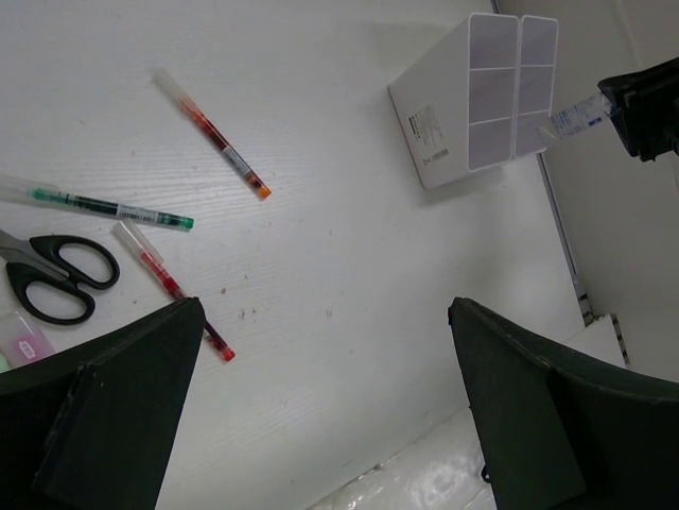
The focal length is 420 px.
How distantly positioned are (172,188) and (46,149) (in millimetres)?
91

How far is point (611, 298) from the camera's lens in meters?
0.718

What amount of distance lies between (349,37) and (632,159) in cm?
48.9

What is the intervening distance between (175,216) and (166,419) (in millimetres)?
257

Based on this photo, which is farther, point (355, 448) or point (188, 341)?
point (355, 448)

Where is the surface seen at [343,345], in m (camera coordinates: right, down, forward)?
(0.001, 0.085, 0.417)

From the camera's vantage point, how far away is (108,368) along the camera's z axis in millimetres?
90

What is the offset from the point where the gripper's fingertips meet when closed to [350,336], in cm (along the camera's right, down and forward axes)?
(1.4, 6.0, 27.5)

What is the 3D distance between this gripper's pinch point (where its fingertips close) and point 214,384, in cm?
23.4

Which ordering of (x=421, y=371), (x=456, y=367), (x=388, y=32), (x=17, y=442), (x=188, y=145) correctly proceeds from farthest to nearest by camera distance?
(x=388, y=32), (x=456, y=367), (x=421, y=371), (x=188, y=145), (x=17, y=442)

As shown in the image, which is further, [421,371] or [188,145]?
[421,371]

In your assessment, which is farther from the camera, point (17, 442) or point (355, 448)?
point (355, 448)

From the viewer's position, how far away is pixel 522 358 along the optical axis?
9.3cm

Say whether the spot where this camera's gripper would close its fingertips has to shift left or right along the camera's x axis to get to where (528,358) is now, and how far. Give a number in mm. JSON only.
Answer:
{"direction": "right", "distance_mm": 46}

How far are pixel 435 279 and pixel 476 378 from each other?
1.276 feet

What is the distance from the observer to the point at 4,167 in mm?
290

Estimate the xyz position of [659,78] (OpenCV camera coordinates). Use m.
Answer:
(0.304, -0.175, 0.395)

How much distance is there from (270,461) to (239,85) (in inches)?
13.76

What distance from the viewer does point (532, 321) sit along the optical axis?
1.967 ft

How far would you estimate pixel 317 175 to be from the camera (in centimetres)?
43.6

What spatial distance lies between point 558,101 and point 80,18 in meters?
0.709

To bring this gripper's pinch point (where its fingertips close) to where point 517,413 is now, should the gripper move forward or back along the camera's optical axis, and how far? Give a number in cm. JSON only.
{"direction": "back", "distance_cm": 5.4}

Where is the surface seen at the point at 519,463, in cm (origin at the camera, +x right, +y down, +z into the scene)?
(4.1, 4.7, 9.5)

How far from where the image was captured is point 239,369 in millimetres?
356

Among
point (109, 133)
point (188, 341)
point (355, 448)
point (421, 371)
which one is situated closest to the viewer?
point (188, 341)

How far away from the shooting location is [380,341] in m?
0.443

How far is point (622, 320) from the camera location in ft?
2.338
